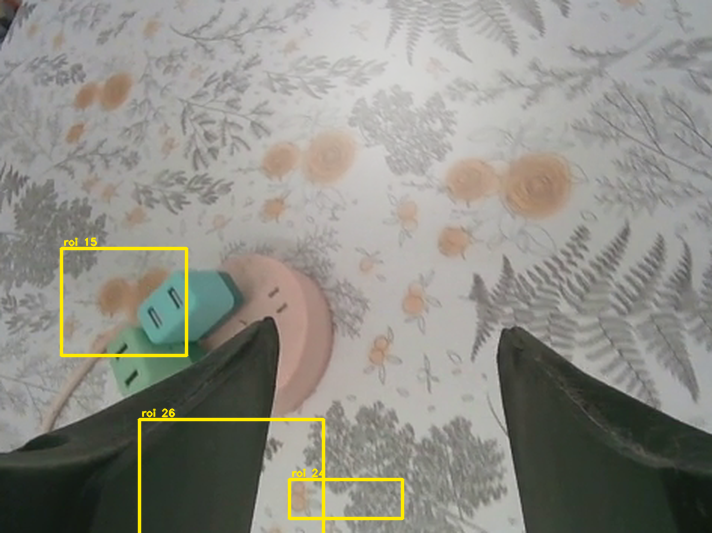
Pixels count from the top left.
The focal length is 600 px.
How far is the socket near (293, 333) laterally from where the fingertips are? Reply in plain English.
The lateral offset of the socket near (293, 333) from the gripper fingertips is 0.057 m left.
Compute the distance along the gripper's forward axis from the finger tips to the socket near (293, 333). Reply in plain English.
Along the tool axis, the socket near (293, 333) sits beyond the tool tip by 0.110 m.
